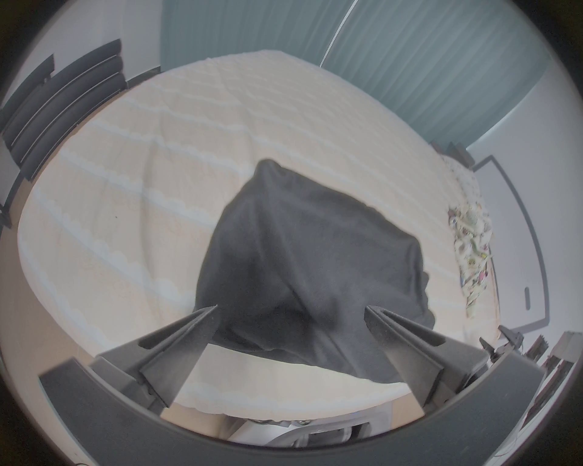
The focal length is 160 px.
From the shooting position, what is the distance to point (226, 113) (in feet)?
0.717

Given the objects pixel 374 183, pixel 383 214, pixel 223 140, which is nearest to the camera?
pixel 223 140

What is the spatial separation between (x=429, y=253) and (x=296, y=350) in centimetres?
33.9

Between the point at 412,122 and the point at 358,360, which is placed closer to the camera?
the point at 358,360

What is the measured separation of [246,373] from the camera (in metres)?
0.106

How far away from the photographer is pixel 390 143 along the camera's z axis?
0.433 meters

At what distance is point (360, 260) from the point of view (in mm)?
174

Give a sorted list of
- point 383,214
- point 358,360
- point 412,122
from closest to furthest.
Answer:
point 358,360
point 383,214
point 412,122

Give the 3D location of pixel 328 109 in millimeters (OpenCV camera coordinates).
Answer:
(103, -340, 358)

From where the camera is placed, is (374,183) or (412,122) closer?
(374,183)

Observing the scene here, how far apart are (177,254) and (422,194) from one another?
56.7cm

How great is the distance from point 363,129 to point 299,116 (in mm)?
229

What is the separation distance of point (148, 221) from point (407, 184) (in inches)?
20.21

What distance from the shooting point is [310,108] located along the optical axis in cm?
32.1

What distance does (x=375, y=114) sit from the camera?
0.549 metres

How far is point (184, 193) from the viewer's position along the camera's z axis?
14.8cm

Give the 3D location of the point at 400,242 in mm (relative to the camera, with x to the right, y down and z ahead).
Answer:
(168, 15, 212)

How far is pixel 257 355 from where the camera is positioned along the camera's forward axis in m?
0.113

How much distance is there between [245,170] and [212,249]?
0.109 metres

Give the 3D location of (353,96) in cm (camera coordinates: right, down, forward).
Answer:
(29.5, -64.4, 56.3)

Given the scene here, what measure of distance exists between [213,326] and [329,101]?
0.583 metres

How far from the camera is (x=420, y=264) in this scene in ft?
0.666

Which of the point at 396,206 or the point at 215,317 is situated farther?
the point at 396,206
